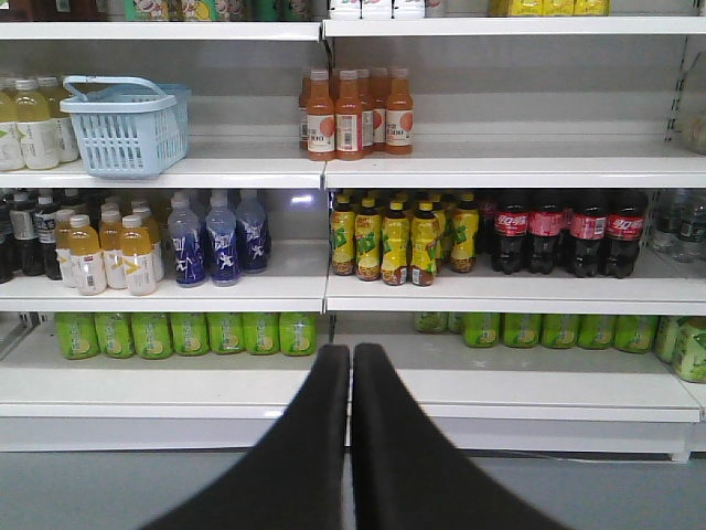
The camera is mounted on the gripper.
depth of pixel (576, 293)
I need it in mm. It's 1227 mm away.
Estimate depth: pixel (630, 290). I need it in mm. It's about 1235 mm away.
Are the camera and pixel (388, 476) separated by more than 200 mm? no
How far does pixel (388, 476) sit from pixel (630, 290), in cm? It's about 132.5 cm.
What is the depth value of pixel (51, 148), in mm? 1160 mm.
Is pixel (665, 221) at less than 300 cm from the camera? yes
